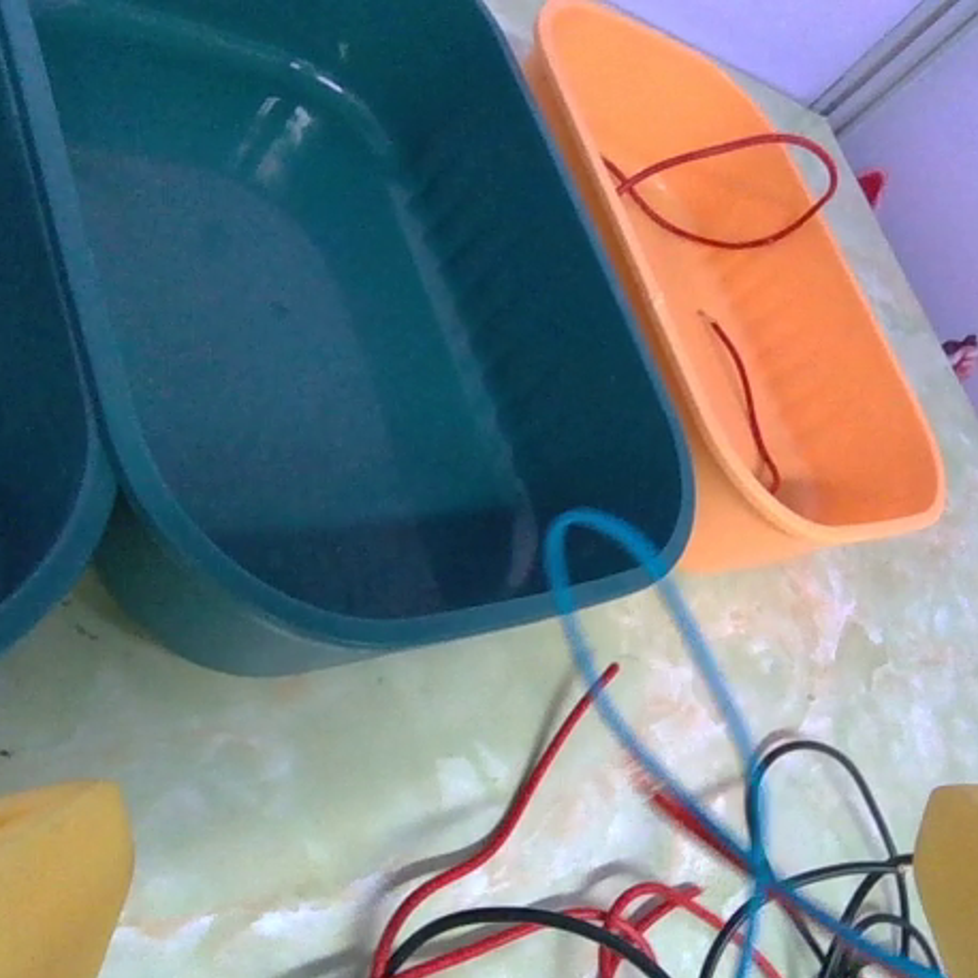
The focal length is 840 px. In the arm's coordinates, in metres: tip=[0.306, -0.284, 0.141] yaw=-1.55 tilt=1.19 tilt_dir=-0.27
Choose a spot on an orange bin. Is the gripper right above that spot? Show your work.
Orange bin: pixel (855, 428)
Spot straight below the gripper: (183, 905)
Gap right in the picture ≈ 0.242 m
Gap up in the picture ≈ 0.221 m
Picture right, in the arm's axes = (cos(yaw), sin(yaw)) = (cos(-1.55), sin(-1.55)) = (0.021, -1.000)
Picture up, in the arm's axes = (-sin(yaw), cos(yaw)) = (1.000, 0.021)
Move = gap right · picture right + gap up · picture up = 0.242 · (0.021, -1.000) + 0.221 · (1.000, 0.021) = (0.226, -0.237) m
New position = tip + move = (0.306, -0.284) + (0.226, -0.237) = (0.532, -0.521) m
Length of the move = √(0.226² + (-0.237)²) = 0.327 m
Lined up (within 0.02 m)? 0.327 ≥ 0.02, so no
